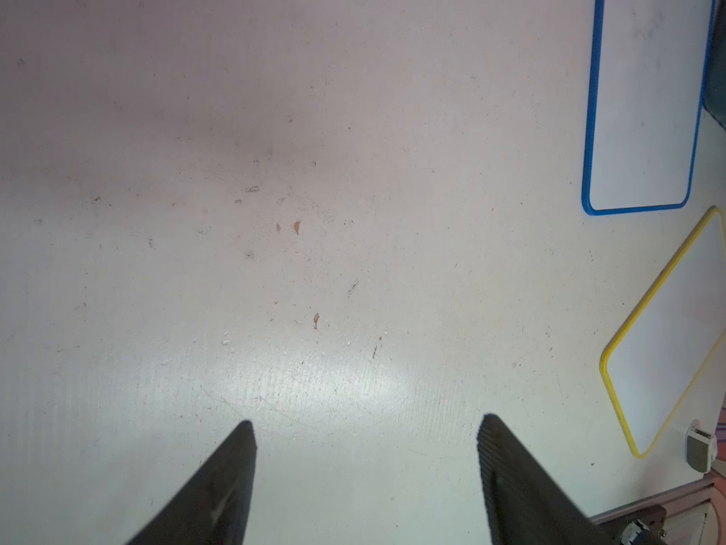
[request] Looking at this photo, what's the depth of the point at 448,394?
[reply] 11.1 inches
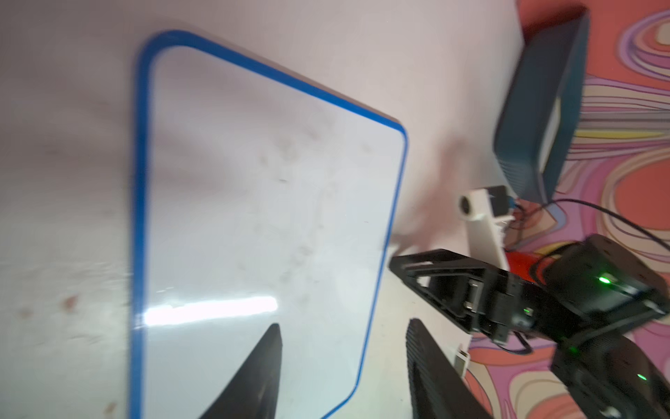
[request] Looking at this photo, what's the depth of the point at 436,171?
[reply] 11.9 inches
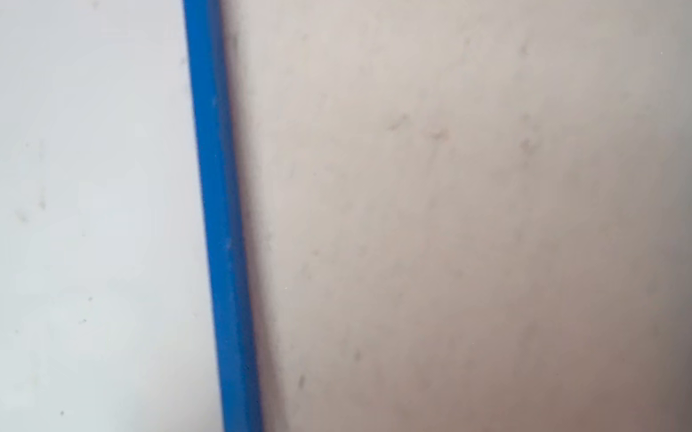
[request] Looking at this photo, what's the depth of the point at 638,272?
[reply] 3.4 inches
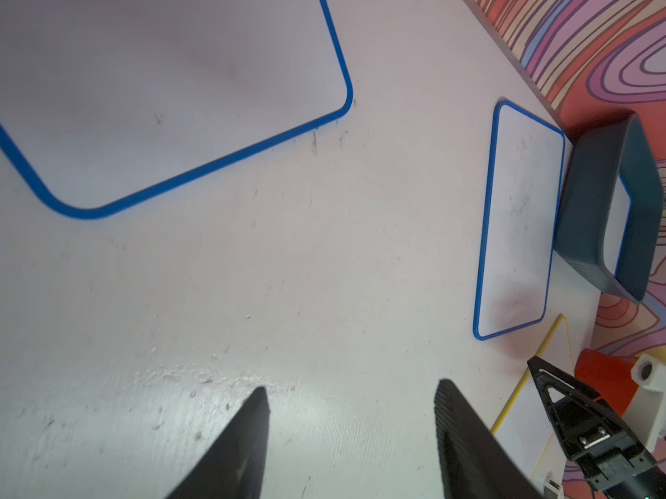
[request] Looking at this photo, what's the depth of the point at 303,453?
[reply] 9.9 inches
